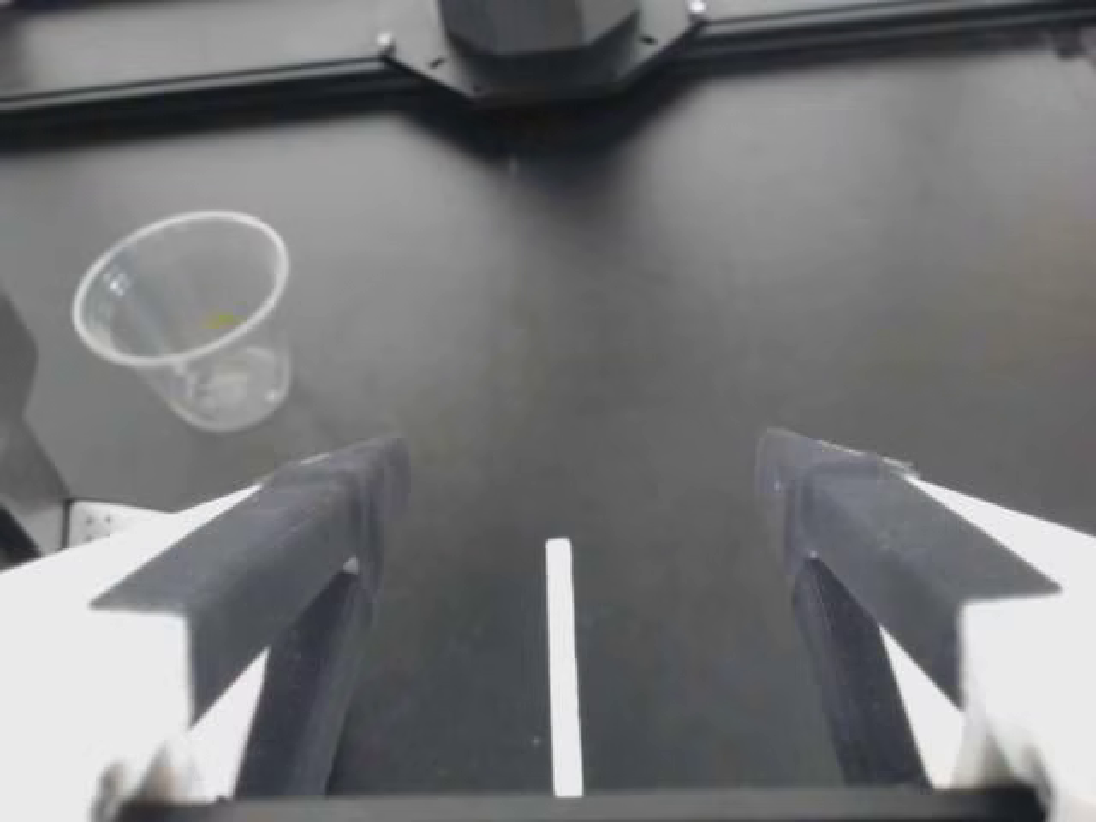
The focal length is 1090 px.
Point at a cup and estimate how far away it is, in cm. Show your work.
Pixel: (190, 315)
Opposite edges: (181, 214), (181, 418)
Size in pixels = 418 - 214 = 204 px
Physical size: about 9.3 cm
Depth = focal length * physical size / size in pixels = 1090 * 9.3 / 204 = 49.7 cm
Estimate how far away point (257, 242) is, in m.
0.50
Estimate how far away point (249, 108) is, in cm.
64.5
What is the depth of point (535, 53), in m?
0.62
